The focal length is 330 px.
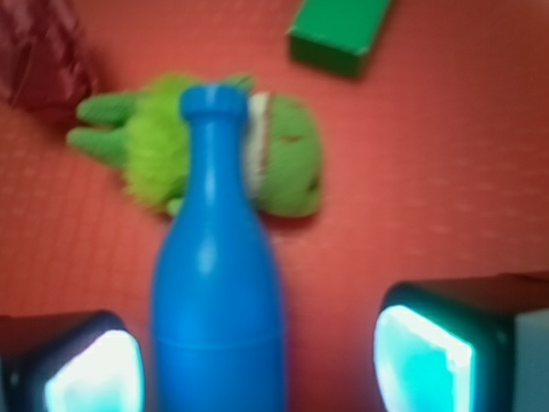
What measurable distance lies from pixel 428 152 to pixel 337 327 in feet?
0.22

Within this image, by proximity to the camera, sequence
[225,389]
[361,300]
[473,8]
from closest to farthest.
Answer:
[225,389], [361,300], [473,8]

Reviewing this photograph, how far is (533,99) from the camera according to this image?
0.12 m

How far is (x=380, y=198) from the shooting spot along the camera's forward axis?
0.11 m

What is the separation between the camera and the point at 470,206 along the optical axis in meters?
0.11

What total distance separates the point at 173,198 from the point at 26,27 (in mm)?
78

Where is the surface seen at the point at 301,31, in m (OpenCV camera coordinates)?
(0.010, -0.062, 0.116)

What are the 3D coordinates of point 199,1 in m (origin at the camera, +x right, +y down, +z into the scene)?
(-0.033, -0.091, 0.142)

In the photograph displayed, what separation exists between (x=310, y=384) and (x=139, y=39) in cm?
15.0

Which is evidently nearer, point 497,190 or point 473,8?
point 497,190

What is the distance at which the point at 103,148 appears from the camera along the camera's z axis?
3.72 inches

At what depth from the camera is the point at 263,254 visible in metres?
0.07

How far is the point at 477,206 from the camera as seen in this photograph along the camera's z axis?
0.11 metres

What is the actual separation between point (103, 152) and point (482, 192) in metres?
0.12

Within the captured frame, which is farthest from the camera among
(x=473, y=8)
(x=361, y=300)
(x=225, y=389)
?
(x=473, y=8)

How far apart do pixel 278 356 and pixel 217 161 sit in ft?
0.15

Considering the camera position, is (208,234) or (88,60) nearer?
(208,234)

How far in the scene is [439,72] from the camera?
12.6cm

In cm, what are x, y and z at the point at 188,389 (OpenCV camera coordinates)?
(-1.8, 3.8, 6.5)

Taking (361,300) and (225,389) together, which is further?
(361,300)

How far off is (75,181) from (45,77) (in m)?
0.04

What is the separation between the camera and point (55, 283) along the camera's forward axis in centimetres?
11.0

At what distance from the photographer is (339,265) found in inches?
4.24
